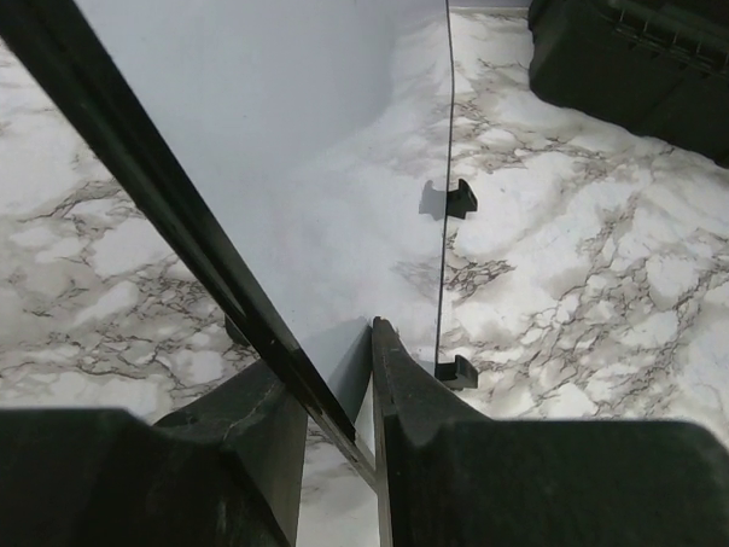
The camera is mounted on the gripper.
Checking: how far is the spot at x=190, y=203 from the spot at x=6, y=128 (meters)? 0.367 meters or so.
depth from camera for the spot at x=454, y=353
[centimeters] The depth is 34.6 centimeters.
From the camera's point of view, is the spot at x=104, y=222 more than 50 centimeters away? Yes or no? No
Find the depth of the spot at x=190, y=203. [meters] Close to 0.065 meters.
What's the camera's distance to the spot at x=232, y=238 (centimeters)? It's 7.5 centimeters away.
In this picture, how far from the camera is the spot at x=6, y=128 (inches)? Looks like 13.1 inches.
